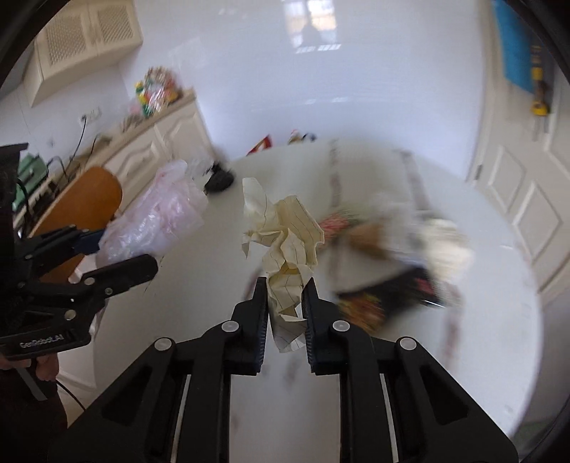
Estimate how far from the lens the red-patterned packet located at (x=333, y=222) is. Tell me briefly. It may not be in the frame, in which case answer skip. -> The red-patterned packet located at (x=333, y=222) sits 231 millimetres from the camera.
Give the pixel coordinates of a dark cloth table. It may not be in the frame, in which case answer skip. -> skip
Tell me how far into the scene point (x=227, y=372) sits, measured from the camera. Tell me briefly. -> The estimated depth of point (x=227, y=372) from the camera is 60 millimetres.
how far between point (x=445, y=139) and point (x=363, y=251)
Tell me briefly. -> The distance of point (x=445, y=139) from point (x=363, y=251) is about 1276 millimetres.
